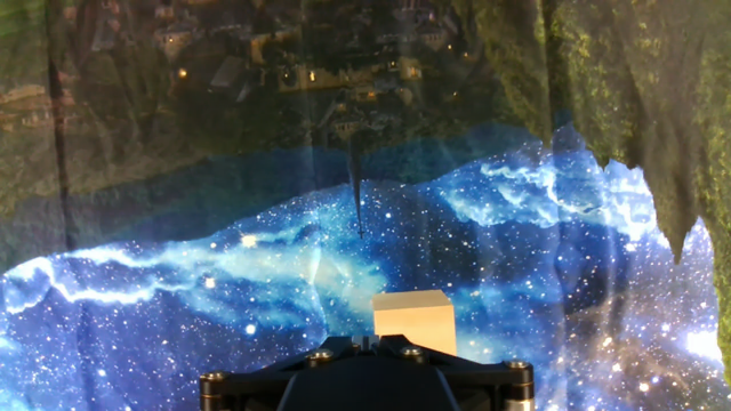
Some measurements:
Operator: Work out how far pixel column 537, row 109 is from the camera's viewpoint. Measure in mm. No need to be exact.
Robot: roughly 434 mm
Operator: What depth does the camera see pixel column 273, row 324 at in mm? No need to be exact.
Robot: roughly 436 mm
Operator: Find the depth of pixel column 579, row 243. Measure in mm. No need to be exact.
Robot: roughly 438 mm
